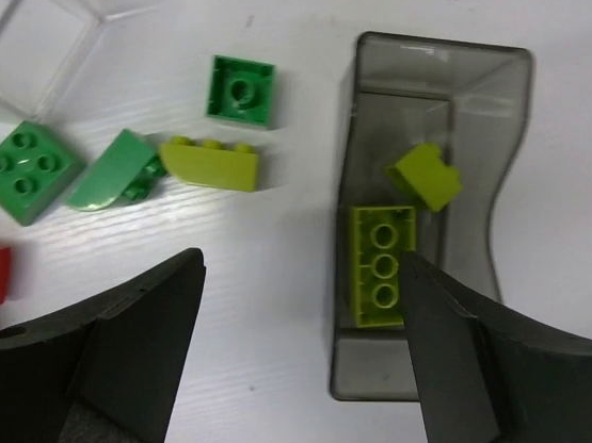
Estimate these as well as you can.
Q1. Which side edge of the image does the square green brick seen at <240, 87> manage to be nearer to than the green square lego seen at <27, 171>, left or right?
A1. Right.

Q2. From the camera's view, which side of the green square lego seen at <27, 171> should you push, right or left, to slide it away from the square green brick seen at <240, 87>?
A2. Right.

